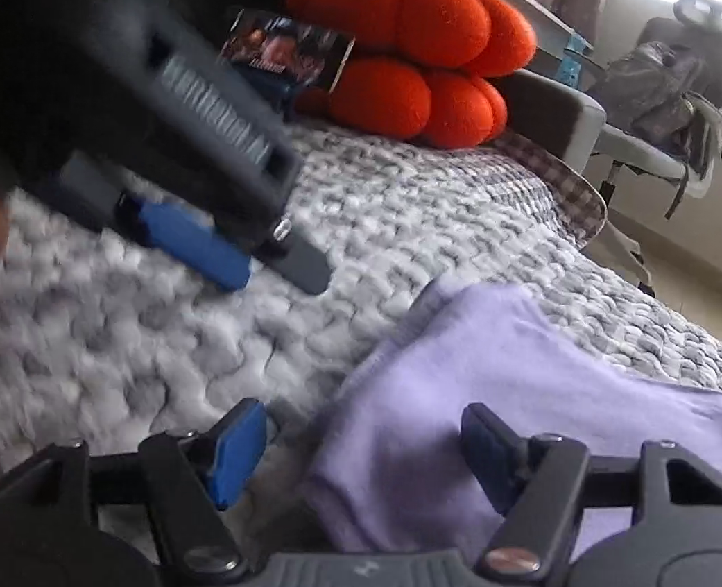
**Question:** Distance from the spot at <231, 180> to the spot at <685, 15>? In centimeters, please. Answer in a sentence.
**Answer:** The distance from the spot at <685, 15> to the spot at <231, 180> is 208 cm.

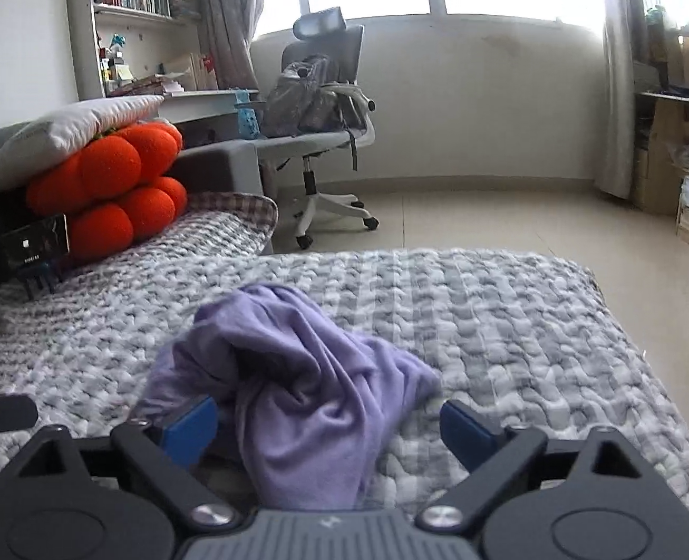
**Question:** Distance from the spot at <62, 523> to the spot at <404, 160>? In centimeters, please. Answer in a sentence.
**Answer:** The distance from the spot at <404, 160> to the spot at <62, 523> is 236 cm.

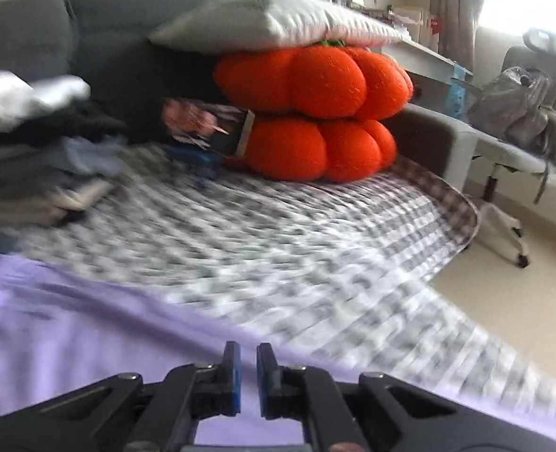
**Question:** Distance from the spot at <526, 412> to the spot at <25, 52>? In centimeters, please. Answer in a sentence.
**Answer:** The distance from the spot at <25, 52> to the spot at <526, 412> is 89 cm.

